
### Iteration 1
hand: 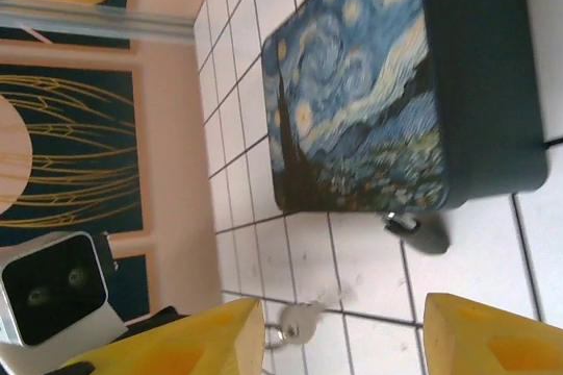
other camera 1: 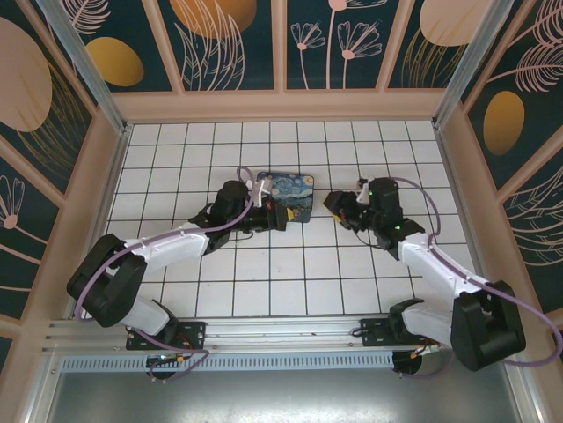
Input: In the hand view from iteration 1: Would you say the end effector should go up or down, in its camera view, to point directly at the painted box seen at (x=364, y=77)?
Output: Up.

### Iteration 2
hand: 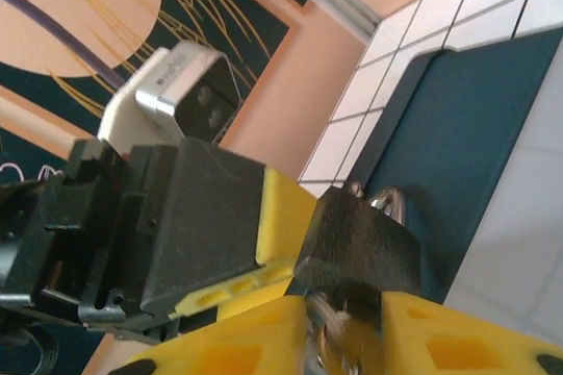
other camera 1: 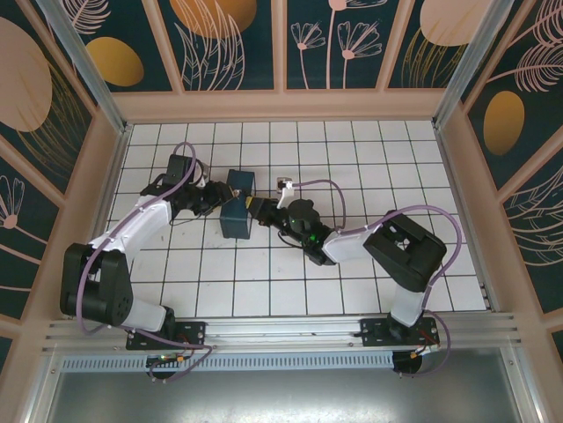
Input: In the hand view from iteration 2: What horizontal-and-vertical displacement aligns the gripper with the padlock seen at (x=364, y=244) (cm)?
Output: 1 centimetre to the right / 1 centimetre up.
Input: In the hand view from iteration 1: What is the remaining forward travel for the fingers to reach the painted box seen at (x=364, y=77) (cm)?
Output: 13 centimetres.
